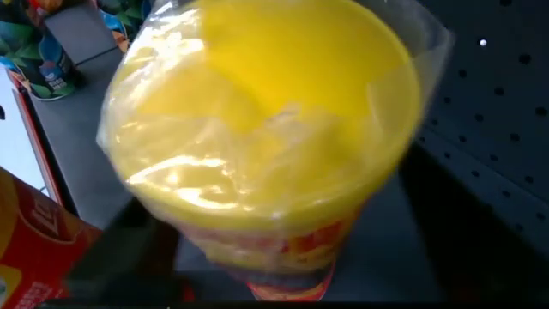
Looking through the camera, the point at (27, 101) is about thirty-seven centimetres away.
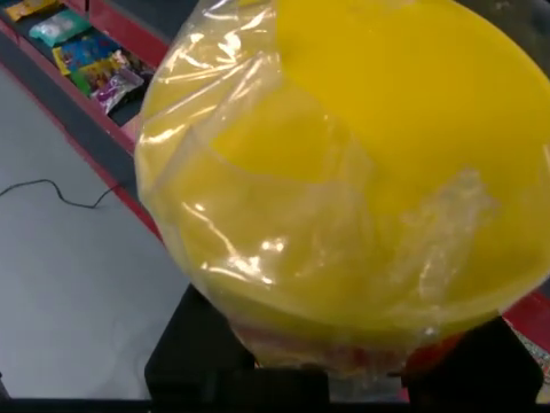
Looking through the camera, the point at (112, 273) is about one hundred twenty-nine centimetres away.
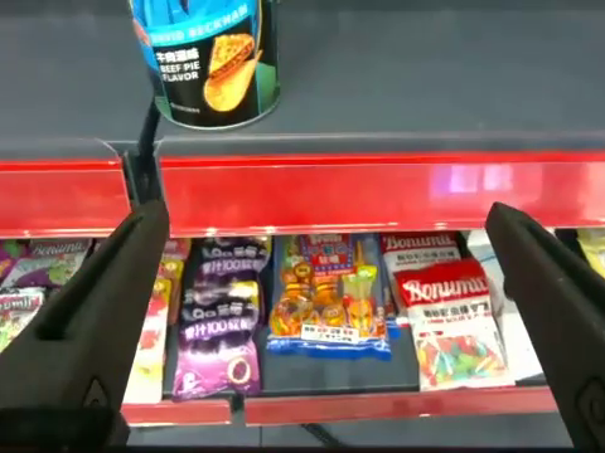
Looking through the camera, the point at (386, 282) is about sixty centimetres away.
